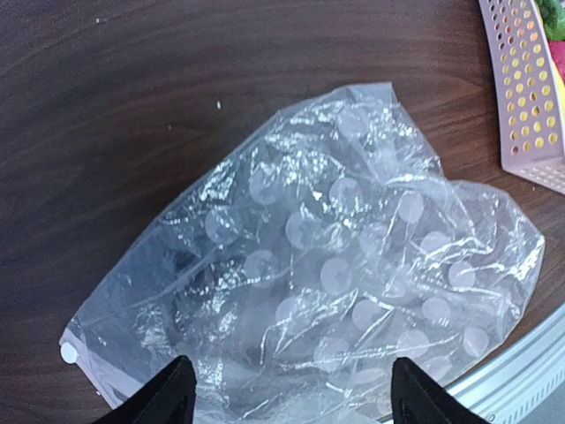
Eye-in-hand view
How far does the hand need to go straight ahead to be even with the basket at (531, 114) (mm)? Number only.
152
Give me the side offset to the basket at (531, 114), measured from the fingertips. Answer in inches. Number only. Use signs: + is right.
8.3
